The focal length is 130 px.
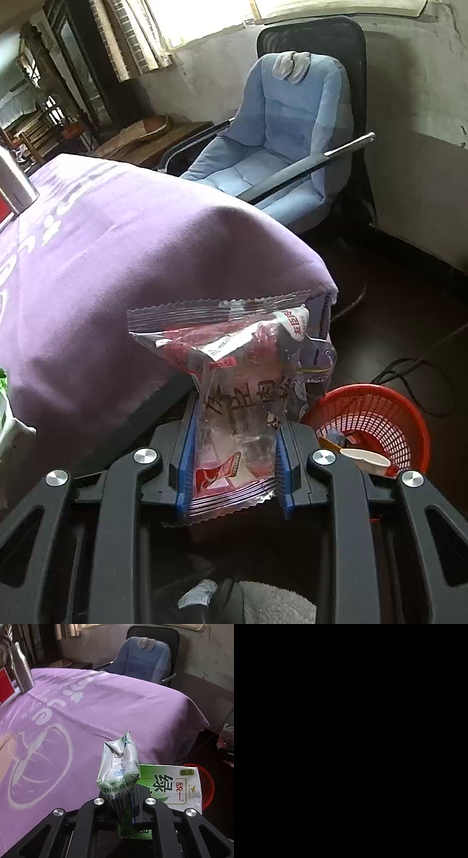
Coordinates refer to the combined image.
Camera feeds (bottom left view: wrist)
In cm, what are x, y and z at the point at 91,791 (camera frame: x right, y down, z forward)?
(-3.0, 5.7, 13.9)

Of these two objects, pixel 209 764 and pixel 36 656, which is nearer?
pixel 209 764

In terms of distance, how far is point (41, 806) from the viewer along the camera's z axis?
0.444ft

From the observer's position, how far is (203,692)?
31.23 inches

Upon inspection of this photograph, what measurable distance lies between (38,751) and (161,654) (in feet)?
2.364

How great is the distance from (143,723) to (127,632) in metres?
0.927

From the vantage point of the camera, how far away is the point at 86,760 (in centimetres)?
16.9

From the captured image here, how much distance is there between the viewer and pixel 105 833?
4.56 inches

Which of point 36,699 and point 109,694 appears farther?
point 36,699

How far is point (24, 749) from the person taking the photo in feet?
0.674

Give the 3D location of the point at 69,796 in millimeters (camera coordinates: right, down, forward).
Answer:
(-58, 65, 139)

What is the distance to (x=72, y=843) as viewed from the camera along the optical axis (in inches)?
1.69

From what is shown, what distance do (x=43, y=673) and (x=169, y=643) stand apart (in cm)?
66.9

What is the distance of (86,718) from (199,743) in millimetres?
1161

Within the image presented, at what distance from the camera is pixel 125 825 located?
0.089 metres

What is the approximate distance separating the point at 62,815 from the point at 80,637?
5.288ft

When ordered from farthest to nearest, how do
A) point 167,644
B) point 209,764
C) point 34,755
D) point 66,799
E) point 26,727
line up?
point 209,764
point 167,644
point 26,727
point 34,755
point 66,799

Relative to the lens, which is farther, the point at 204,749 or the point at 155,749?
the point at 204,749

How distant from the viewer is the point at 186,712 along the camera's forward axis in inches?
8.65

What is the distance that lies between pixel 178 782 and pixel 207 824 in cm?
6.9

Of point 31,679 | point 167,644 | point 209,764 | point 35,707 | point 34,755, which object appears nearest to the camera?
point 34,755

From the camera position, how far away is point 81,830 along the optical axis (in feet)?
0.172

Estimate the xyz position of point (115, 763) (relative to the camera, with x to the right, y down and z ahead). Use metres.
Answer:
(-0.001, 0.015, 0.087)
